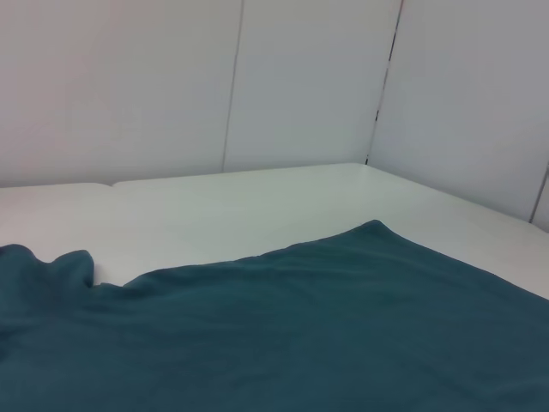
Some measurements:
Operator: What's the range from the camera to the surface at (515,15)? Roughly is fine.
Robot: Roughly 91 cm.
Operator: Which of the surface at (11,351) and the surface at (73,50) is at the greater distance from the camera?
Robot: The surface at (73,50).
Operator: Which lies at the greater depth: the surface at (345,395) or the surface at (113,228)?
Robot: The surface at (113,228).
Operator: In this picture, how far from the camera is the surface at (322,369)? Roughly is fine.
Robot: Roughly 41 cm.
